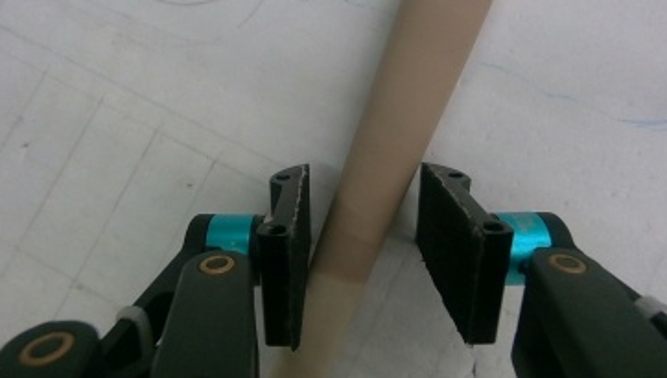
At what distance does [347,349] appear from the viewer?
107mm

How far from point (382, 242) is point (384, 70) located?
0.04 m

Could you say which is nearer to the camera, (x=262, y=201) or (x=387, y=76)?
(x=387, y=76)

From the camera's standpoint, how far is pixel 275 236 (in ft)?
0.21

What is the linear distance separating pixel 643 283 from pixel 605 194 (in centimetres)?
2.5

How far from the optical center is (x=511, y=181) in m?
0.11

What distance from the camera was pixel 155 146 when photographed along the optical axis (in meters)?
0.11

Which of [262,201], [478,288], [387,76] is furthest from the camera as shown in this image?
[262,201]

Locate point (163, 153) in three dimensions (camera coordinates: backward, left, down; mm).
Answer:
(-112, 48, -10)

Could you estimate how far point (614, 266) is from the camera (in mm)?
108

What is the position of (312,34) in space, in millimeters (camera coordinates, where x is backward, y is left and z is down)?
(-114, 6, -44)

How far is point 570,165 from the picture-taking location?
0.360ft

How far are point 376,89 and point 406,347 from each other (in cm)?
6.7

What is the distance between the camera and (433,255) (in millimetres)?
86

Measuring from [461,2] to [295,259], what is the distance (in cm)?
7.2

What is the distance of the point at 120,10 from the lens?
11.5cm

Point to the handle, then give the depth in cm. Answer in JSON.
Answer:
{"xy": [413, 80], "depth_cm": 8.9}

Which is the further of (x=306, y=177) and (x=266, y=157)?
(x=266, y=157)
